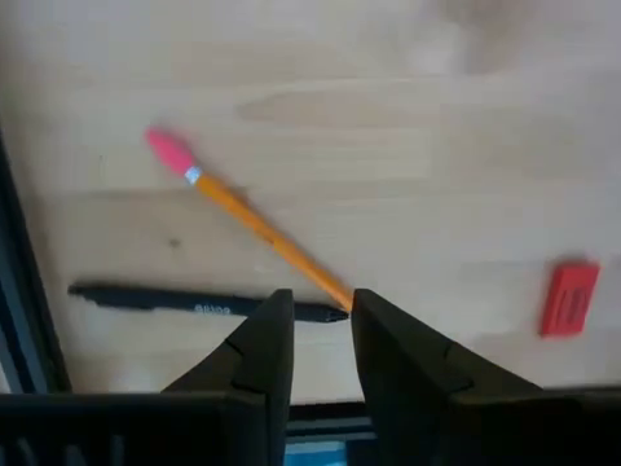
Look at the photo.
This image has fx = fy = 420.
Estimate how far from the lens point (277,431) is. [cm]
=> Measured from the camera, point (277,431) is 7.3 cm away.
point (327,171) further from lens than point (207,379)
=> yep
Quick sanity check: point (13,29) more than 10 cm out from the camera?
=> yep
